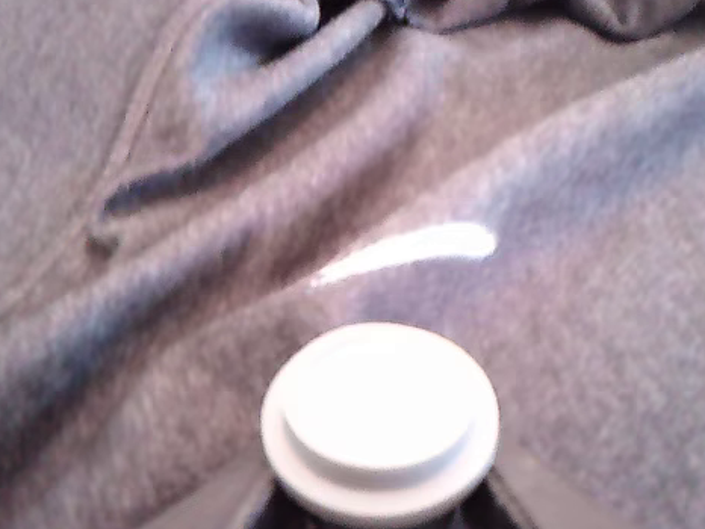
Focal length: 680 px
**Question:** Camera-to-point at (27, 430) range? No need to be exact.
**Answer:** 137 millimetres

**Question:** Okay, how far behind the point at (201, 351) does the point at (434, 29) sit? No need to be exact.
**Answer:** 115 millimetres

**Question:** Tell me how far it is between the point at (477, 92) and the point at (201, 351). No need to be exact.
**Answer:** 140 millimetres

**Question:** Work out how far the point at (180, 295) is from the camera's viewpoint. No need to be exact.
**Answer:** 160 millimetres

**Question:** Depth difference? the point at (477, 92) vs. the point at (330, 200). No need to be exact.
**Answer:** 49 millimetres

**Question:** Is the point at (395, 502) nearer than 200 millimetres to the camera or not?
**Answer:** Yes

**Question:** Estimate the true distance between the point at (434, 29) and the point at (395, 502). No need to be exact.
**Answer:** 217 millimetres

**Question:** Report the point-to-point distance between the point at (27, 430) and the point at (330, 200). No need to be exact.
**Answer:** 93 millimetres

